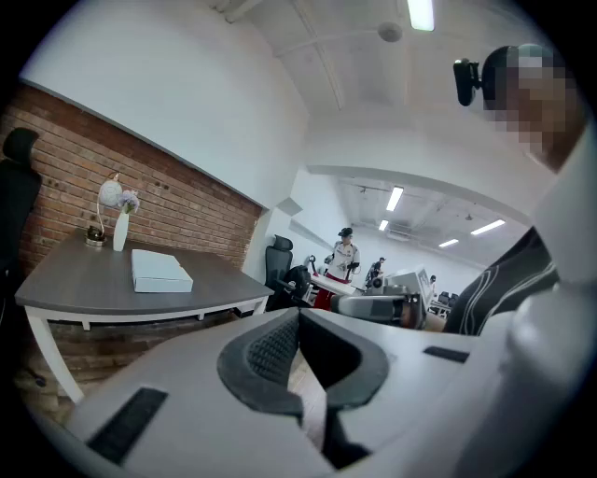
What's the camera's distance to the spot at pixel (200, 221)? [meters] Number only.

1.13

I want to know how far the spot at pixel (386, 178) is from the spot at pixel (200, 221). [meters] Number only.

2.04

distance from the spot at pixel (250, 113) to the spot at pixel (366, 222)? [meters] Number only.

5.70

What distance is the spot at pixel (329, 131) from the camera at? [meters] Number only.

1.69

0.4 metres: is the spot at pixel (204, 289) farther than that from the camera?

Yes.

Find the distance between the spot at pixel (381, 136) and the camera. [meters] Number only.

1.35

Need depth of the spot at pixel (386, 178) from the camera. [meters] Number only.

1.44

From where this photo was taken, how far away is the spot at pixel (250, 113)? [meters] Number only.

1.06

